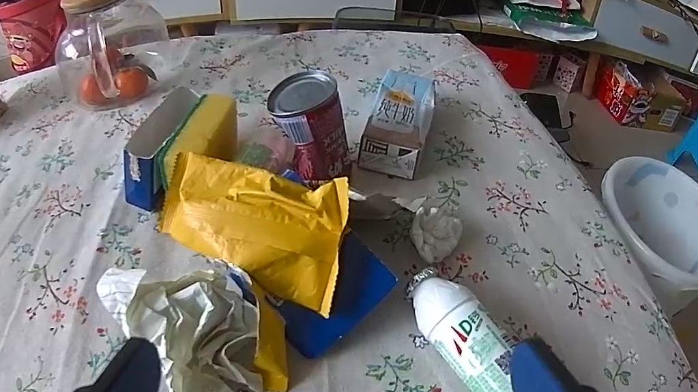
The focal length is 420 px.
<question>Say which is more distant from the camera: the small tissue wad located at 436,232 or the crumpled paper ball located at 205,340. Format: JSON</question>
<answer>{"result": "small tissue wad"}</answer>
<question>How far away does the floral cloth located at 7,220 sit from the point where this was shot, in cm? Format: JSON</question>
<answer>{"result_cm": 28.8}</answer>
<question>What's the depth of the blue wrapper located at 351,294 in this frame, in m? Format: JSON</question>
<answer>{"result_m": 0.232}</answer>
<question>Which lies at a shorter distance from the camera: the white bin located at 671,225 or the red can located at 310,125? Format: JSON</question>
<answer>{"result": "red can"}</answer>
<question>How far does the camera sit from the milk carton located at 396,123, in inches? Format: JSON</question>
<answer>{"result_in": 13.0}</answer>
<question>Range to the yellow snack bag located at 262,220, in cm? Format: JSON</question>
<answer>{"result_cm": 22.8}</answer>
